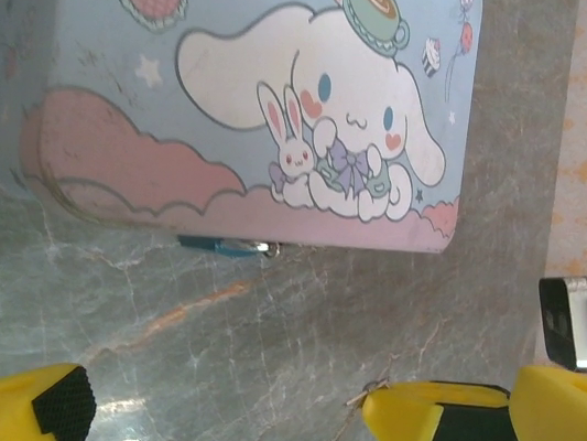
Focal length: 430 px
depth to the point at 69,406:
0.09 m
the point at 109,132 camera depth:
0.08 m
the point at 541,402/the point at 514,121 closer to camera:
the point at 541,402
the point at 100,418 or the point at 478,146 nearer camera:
the point at 100,418
